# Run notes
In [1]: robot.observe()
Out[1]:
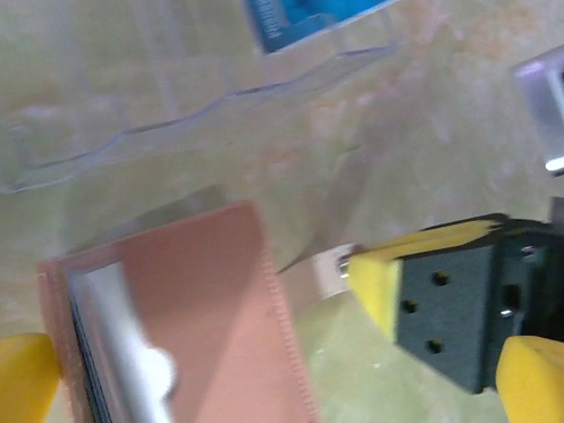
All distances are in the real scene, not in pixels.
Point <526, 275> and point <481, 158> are 196 mm apart.
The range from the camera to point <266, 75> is 228 mm.
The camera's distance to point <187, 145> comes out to 197 mm.
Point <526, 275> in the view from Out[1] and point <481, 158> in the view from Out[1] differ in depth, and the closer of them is point <526, 275> in the view from Out[1].
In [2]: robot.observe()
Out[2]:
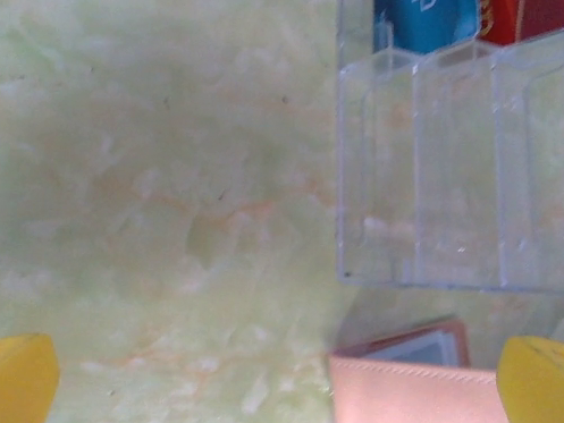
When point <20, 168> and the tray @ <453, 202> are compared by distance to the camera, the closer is point <20, 168>.
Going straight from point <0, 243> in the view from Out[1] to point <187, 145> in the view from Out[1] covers 83 mm.
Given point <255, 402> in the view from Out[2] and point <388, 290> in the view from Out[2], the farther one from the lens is point <388, 290> in the view from Out[2].
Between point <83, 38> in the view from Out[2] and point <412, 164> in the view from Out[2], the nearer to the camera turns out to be point <83, 38> in the view from Out[2].
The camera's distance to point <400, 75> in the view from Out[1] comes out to 291 mm.
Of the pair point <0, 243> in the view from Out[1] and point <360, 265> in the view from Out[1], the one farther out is point <360, 265> in the view from Out[1].
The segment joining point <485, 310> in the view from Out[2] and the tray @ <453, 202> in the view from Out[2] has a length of 61 mm.
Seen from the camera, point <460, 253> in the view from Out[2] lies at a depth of 238 mm.
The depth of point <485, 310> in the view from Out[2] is 244 mm.
